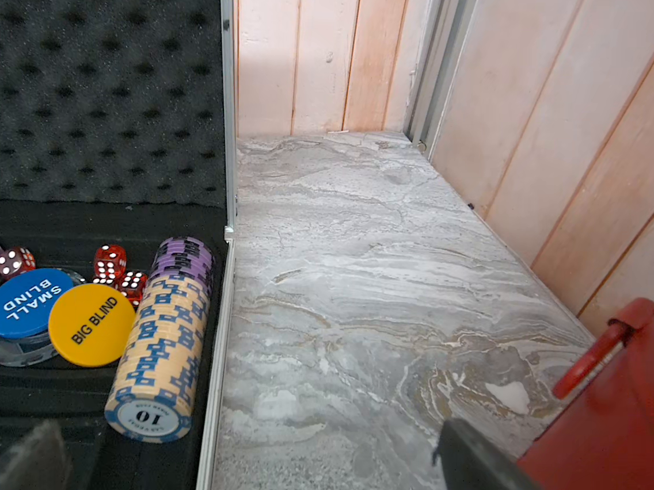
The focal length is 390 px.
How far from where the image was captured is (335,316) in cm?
27.1

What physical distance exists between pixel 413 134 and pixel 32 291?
46.5 cm

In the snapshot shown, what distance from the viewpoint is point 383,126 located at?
1.709 ft

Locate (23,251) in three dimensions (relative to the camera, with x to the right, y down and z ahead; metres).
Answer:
(-0.198, 0.004, 0.220)

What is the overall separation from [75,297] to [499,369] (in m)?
0.260

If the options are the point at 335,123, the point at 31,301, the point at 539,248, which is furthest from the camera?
the point at 335,123

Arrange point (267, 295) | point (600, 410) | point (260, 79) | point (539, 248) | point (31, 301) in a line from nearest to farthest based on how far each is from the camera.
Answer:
point (600, 410) → point (31, 301) → point (267, 295) → point (539, 248) → point (260, 79)

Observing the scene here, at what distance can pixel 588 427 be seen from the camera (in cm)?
16.3

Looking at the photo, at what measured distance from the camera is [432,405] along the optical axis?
9.30 inches

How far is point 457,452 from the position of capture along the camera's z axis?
0.102 meters

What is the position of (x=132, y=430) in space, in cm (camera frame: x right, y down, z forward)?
(-9.3, 8.3, 17.4)

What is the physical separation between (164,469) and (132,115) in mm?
185

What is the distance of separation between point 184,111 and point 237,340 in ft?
0.453

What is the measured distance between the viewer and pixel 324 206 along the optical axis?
0.369 metres

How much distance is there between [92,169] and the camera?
0.237 metres

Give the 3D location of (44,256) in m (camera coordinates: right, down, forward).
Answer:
(-0.190, 0.008, 0.230)

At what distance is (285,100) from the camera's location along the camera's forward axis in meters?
0.464

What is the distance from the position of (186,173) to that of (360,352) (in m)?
0.157

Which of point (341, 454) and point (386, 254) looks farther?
point (386, 254)

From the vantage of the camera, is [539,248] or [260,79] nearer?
[539,248]

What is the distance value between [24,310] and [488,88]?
1.581ft

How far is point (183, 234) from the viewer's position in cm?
25.2

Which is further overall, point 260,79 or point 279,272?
point 260,79
